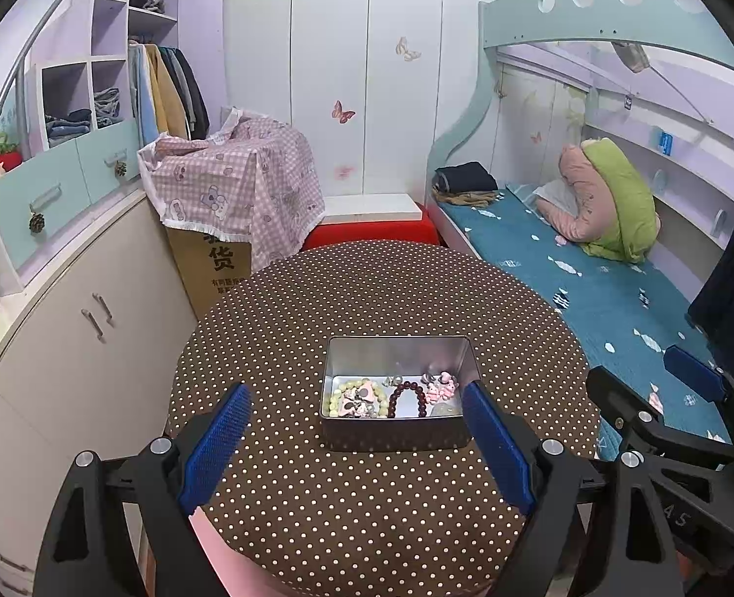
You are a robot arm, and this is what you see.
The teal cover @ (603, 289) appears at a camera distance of 96.9 cm.
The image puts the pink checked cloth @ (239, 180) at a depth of 86.8 cm.
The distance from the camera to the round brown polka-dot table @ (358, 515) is 21.8 cm.
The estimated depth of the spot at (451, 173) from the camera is 150.8 cm.
